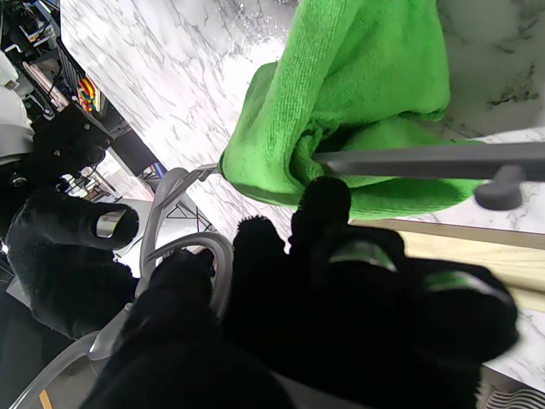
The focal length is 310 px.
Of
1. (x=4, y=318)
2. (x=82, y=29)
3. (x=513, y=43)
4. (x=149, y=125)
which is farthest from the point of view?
(x=4, y=318)

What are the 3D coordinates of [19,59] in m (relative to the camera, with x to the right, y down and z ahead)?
(-1.203, -0.684, 1.460)

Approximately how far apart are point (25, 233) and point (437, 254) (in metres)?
0.32

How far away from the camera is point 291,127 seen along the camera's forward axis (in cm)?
16.4

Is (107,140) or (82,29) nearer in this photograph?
(107,140)

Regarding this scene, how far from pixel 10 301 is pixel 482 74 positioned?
20.739ft

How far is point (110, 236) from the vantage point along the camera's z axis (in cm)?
16.1

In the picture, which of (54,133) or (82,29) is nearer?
(54,133)

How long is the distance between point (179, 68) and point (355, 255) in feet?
1.37

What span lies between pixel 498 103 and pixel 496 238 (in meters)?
0.11

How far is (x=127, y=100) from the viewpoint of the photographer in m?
0.70

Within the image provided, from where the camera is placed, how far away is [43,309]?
0.17m

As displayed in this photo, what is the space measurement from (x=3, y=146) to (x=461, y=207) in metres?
0.34

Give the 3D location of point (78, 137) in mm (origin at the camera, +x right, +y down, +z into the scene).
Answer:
(-141, -48, 223)

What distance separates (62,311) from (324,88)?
18.8 centimetres

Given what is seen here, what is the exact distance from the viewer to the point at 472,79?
0.19 m

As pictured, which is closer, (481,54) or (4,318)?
(481,54)

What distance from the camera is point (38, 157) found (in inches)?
8.33

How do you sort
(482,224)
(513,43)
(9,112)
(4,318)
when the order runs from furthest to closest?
1. (4,318)
2. (482,224)
3. (9,112)
4. (513,43)

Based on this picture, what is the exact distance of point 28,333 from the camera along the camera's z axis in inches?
174.24

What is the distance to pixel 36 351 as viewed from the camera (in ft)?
14.10

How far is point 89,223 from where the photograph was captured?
16.3 cm

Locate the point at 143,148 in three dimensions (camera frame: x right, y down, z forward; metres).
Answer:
(-0.534, -0.229, 1.280)
